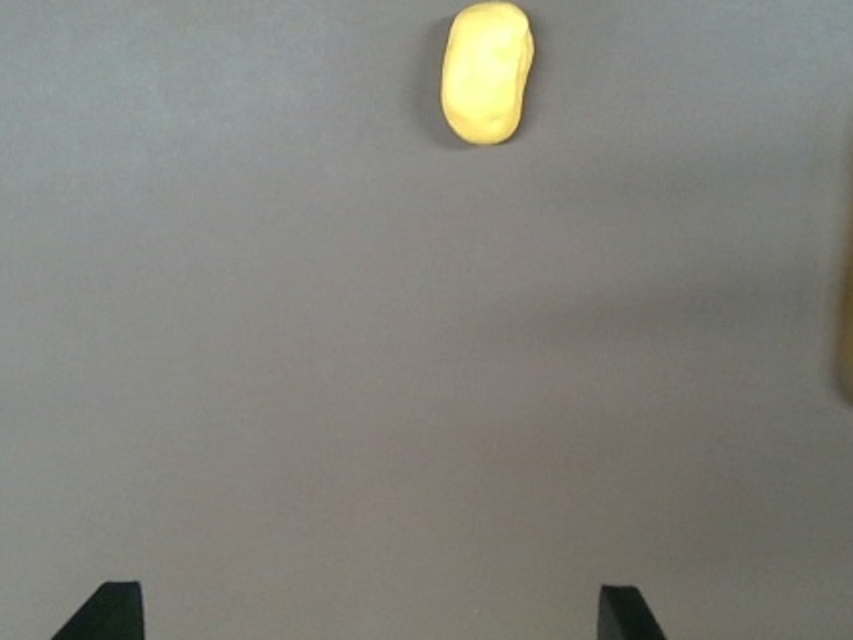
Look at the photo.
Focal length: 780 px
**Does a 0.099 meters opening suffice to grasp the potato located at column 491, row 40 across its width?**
yes

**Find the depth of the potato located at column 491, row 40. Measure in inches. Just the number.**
19.8

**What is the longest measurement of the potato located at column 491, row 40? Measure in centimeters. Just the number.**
9.2

